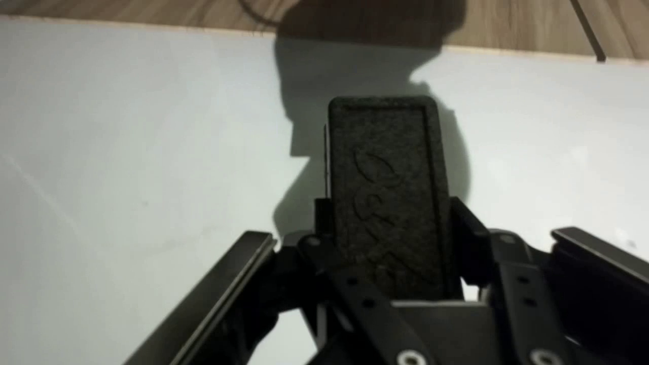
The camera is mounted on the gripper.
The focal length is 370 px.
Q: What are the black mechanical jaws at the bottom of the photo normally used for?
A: Gripping and holding objects
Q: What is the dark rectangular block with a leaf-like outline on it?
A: A board duster
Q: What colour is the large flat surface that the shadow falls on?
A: The large flat surface is white.
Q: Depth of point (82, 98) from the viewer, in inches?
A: About 17.7 in.
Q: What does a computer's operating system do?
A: It manages the computer's hardware and lets other programs run.
